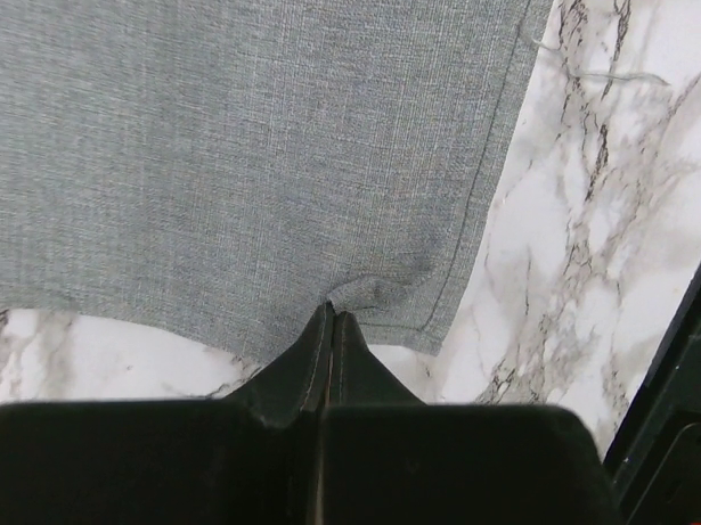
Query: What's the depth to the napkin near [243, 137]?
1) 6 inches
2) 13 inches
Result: 1)
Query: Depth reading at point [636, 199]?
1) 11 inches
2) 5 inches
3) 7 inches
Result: 3)
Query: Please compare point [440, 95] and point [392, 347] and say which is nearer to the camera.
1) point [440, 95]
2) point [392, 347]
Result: 1)
